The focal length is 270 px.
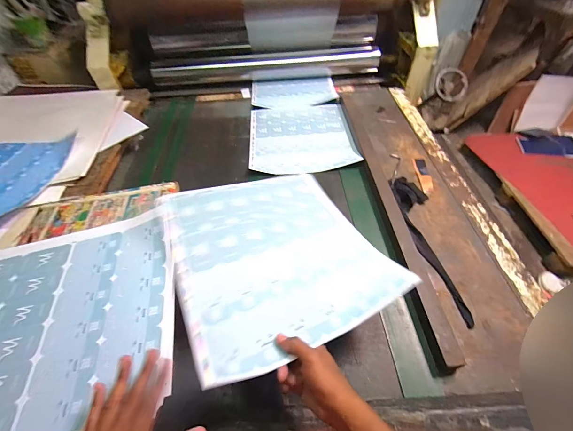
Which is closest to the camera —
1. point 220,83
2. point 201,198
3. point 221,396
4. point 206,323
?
point 206,323

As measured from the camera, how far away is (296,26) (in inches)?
43.41

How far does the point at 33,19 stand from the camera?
104.9cm

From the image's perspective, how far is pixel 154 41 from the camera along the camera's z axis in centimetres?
117.6

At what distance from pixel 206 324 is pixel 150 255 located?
7.40 inches

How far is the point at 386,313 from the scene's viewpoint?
1.853 feet

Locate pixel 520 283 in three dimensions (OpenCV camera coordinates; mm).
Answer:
(515, 149, 597)

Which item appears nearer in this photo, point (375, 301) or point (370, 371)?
point (375, 301)

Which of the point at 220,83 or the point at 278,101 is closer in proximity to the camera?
the point at 278,101

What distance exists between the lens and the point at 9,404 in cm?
38.2

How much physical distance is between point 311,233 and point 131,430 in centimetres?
40.9

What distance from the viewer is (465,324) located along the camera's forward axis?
547 mm

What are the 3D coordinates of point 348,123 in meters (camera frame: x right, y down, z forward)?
(0.231, -0.345, 1.015)

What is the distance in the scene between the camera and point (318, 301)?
0.454 metres

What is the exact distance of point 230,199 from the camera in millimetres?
598

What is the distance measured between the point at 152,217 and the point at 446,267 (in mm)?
656

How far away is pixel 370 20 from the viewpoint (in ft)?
3.943

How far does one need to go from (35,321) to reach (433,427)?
675 mm

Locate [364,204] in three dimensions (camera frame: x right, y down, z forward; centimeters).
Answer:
(22.2, -3.1, 76.9)

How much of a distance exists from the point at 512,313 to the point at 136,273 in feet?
2.456

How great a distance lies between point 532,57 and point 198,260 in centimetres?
274.1

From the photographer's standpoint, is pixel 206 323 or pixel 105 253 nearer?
pixel 206 323

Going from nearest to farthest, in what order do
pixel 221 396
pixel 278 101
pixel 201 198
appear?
pixel 221 396, pixel 201 198, pixel 278 101
